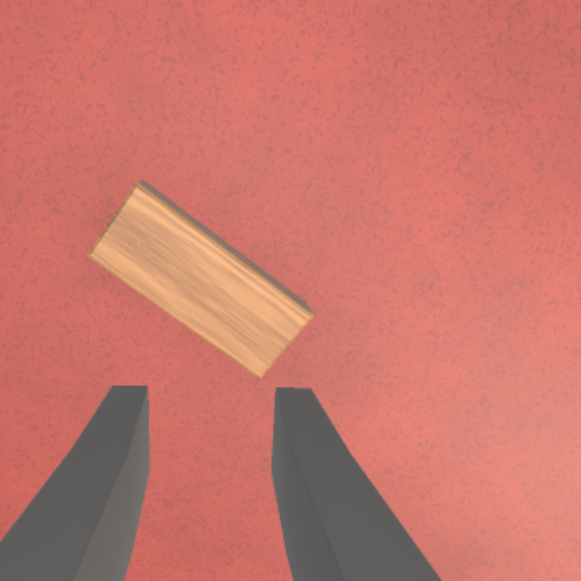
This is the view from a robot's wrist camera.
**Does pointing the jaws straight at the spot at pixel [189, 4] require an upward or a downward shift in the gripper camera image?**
up

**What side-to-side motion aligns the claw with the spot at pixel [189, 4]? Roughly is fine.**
0.01 m to the left

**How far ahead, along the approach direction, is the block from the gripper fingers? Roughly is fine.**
0.12 m

